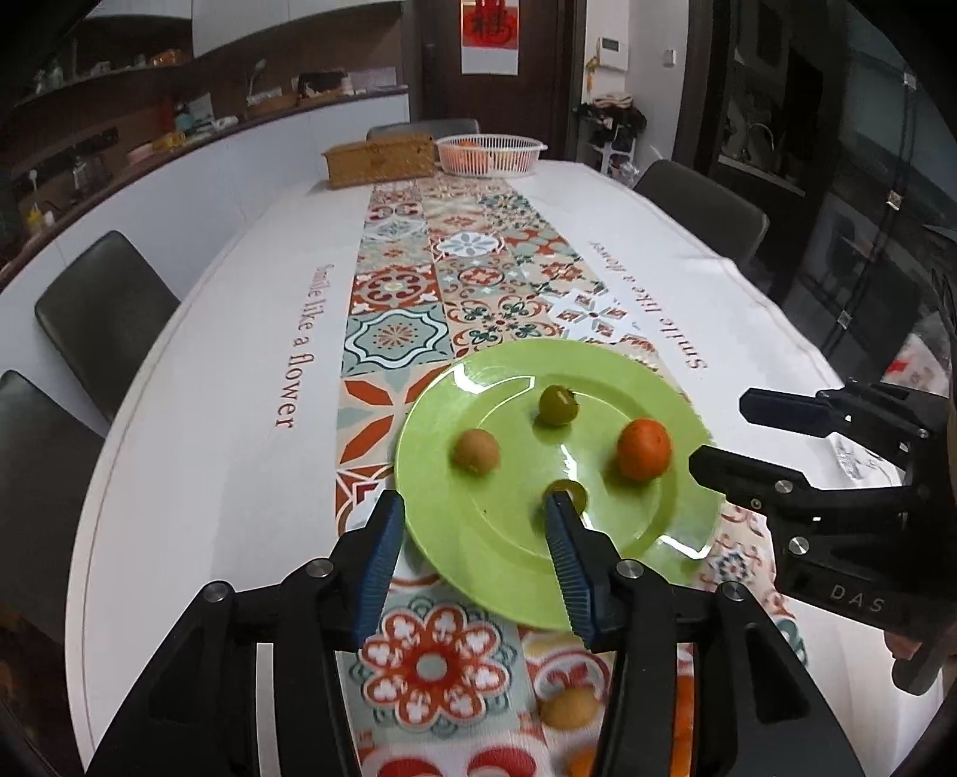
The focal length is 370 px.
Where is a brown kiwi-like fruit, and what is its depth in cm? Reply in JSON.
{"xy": [475, 450], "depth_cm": 21.9}
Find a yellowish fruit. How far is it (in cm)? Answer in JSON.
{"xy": [569, 707], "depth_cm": 12.6}
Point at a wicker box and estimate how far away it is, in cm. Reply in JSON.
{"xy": [379, 159], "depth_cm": 67.3}
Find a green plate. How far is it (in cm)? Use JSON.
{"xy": [496, 556], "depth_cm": 19.1}
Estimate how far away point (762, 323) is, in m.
0.372
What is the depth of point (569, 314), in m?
0.356
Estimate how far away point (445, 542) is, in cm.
19.1
